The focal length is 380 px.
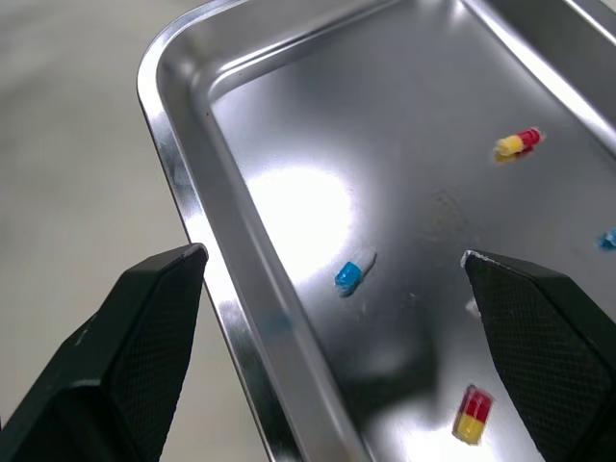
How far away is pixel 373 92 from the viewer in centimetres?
19.6

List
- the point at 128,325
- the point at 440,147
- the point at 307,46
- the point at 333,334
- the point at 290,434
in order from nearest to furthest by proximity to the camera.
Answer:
the point at 128,325 < the point at 290,434 < the point at 333,334 < the point at 440,147 < the point at 307,46

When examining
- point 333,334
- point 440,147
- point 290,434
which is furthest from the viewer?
point 440,147

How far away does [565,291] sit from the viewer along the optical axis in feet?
0.228

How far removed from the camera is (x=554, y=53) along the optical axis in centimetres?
18.7

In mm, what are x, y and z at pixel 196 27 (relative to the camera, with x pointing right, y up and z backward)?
(-59, 108, -196)

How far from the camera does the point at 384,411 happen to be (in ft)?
0.462

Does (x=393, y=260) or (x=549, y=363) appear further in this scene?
(x=393, y=260)

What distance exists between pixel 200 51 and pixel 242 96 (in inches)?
1.26

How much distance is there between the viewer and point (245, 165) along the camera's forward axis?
0.185 meters

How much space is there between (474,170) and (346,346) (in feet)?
0.329

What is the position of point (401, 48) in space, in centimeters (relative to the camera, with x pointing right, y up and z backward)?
(5.1, 10.1, -20.5)

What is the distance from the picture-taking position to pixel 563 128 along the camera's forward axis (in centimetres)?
17.8

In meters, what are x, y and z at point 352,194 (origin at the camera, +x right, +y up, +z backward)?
(0.020, 0.018, -0.175)

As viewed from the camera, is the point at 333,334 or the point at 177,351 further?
the point at 333,334

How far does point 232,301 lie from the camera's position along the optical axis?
0.134 meters

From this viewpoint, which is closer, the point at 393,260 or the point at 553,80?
the point at 393,260

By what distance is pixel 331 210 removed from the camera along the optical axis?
173 millimetres

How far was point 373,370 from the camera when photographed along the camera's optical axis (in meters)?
0.146

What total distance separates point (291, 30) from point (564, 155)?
0.508 feet

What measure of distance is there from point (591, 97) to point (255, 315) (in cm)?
18.7

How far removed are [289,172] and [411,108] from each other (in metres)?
0.071

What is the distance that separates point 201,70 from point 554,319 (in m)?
0.199
